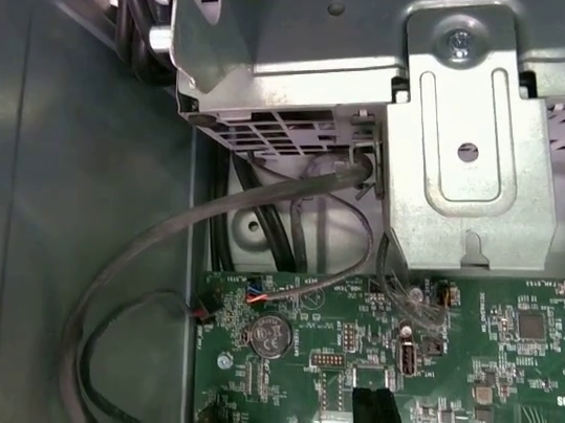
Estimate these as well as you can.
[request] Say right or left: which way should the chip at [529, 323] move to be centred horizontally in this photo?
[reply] Left
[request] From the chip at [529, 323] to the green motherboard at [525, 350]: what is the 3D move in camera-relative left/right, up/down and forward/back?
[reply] Left 0.1 inches / down 0.5 inches / back 0.0 inches
